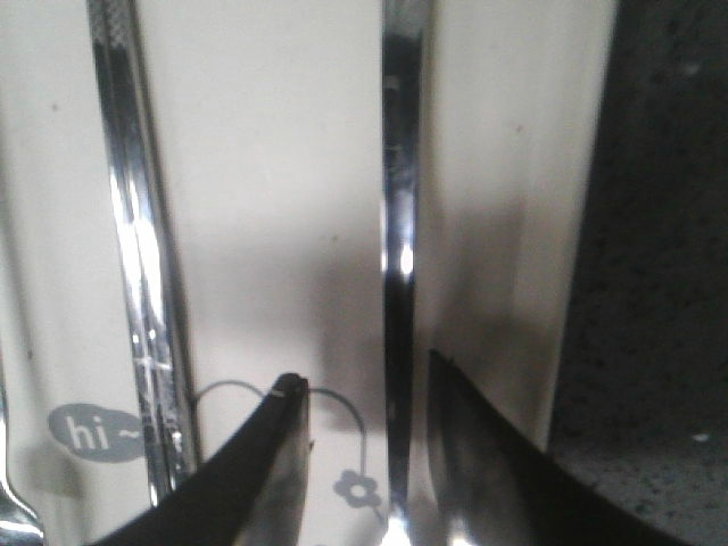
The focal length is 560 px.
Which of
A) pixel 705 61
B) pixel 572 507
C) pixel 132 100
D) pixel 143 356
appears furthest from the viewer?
pixel 143 356

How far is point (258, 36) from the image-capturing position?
11.3 cm

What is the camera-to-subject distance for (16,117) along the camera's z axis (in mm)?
129

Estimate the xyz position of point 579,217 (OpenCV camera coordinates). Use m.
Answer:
(0.044, -0.008, 0.113)

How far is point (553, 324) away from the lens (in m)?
0.12

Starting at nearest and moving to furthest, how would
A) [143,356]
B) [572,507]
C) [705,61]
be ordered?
[572,507], [705,61], [143,356]

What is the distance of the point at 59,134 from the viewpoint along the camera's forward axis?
0.421ft

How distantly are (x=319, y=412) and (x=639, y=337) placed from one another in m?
0.07

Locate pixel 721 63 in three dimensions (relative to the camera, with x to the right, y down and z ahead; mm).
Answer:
(64, -35, 100)

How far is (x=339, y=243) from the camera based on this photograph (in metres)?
0.12

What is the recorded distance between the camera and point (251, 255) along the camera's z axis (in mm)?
129

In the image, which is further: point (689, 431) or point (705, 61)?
point (689, 431)

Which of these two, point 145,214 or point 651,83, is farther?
point 145,214

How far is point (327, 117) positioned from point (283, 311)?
46 millimetres

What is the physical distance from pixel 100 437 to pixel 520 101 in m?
0.14

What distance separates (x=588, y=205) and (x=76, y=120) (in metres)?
0.11

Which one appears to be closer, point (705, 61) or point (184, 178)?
point (705, 61)

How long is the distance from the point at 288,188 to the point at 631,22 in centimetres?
7.2

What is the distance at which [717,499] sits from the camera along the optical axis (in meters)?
0.13

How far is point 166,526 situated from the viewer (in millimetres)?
65

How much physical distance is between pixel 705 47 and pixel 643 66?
0.41 inches

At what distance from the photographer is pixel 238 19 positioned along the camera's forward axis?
0.369 feet

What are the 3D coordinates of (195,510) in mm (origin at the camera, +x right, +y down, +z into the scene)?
(-20, 30, 68)
